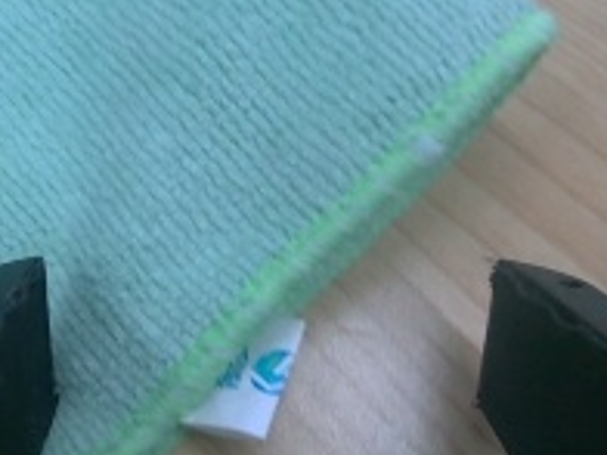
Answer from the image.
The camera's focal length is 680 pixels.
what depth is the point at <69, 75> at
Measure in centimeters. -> Roughly 10.9 cm.
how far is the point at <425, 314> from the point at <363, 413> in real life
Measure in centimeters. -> Roughly 2.0 cm.
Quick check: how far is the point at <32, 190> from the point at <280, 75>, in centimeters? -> Roughly 4.2 cm.
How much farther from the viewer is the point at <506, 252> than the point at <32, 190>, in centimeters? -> Roughly 2.4 cm.
